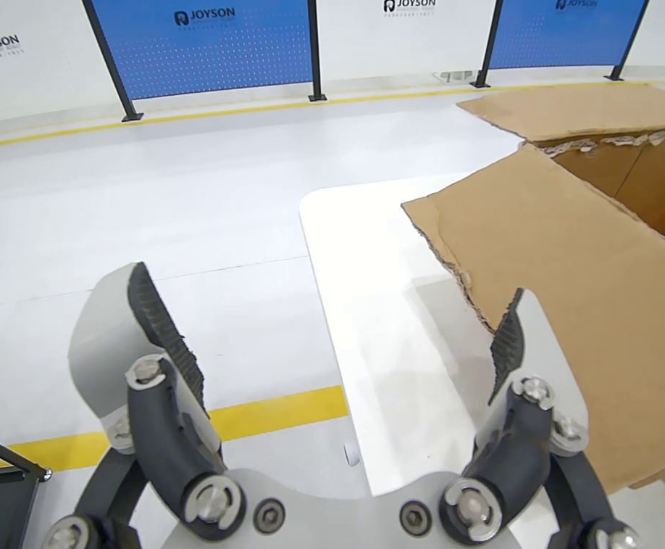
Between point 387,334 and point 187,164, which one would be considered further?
point 187,164

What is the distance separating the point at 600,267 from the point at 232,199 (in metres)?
1.749

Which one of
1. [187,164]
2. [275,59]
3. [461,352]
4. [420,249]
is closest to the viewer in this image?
[461,352]

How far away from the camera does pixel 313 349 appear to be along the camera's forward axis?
113.9 cm

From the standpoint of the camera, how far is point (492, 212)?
0.815ft

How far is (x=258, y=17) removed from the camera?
7.647ft

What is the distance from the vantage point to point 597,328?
0.587ft

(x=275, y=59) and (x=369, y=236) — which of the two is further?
(x=275, y=59)

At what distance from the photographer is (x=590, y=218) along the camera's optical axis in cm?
21.8

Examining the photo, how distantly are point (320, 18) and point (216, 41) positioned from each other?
0.753 m

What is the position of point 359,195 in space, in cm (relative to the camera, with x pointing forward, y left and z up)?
(51.8, -4.1, 11.8)

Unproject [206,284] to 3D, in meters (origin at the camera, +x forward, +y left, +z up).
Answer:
(1.350, 0.490, -0.040)

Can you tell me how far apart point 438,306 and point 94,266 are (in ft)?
5.034

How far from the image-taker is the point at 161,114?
2.591 metres

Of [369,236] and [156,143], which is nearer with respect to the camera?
[369,236]

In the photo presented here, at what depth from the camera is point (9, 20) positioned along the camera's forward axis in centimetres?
202.1

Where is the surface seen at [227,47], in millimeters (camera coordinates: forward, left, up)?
(2417, 748, 1606)

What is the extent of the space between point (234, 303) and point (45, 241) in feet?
3.378

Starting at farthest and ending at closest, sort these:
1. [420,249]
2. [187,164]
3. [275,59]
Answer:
[275,59] > [187,164] > [420,249]

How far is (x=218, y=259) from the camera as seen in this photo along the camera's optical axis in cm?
145.0

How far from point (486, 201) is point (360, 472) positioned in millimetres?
840

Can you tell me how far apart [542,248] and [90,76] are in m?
3.119

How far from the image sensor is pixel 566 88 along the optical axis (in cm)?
38.0
